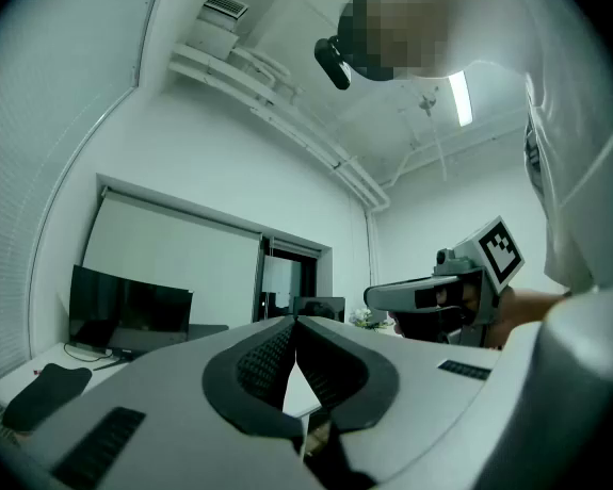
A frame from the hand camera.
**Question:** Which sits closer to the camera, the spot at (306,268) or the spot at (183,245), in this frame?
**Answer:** the spot at (183,245)

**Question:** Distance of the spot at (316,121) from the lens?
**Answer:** 1.88 metres

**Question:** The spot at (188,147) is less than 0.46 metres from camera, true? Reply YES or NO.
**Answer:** NO

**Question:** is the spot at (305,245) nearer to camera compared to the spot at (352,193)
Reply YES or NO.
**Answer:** YES

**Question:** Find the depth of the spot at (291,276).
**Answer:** 1.85 metres

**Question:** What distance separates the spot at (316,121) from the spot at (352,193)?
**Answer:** 1.32 metres

